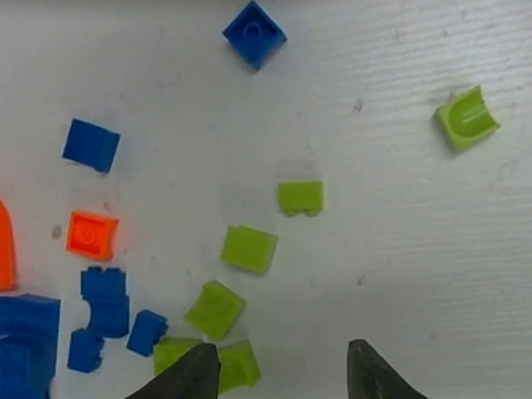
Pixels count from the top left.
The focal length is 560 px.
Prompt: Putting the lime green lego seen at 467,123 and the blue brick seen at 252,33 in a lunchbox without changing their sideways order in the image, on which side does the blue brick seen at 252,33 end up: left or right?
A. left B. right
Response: A.

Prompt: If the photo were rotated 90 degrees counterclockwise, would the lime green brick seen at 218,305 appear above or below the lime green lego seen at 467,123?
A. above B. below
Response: B.

